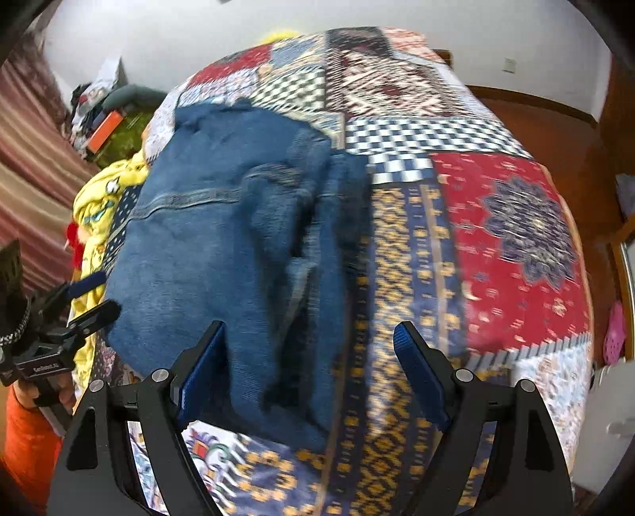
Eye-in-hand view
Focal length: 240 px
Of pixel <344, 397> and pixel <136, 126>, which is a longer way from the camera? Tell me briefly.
Between pixel <136, 126> and pixel <344, 397>, the one that lies farther from the camera is pixel <136, 126>.
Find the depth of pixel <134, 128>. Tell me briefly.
From the viewpoint of this photo, pixel <134, 128> is 43.3 inches away.
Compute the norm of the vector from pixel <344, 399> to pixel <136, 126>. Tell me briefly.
The straight-line distance between pixel <344, 399> and pixel <136, 126> is 70.7 inches.
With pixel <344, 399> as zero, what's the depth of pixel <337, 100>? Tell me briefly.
The extra depth of pixel <337, 100> over pixel <344, 399> is 6.8 inches.
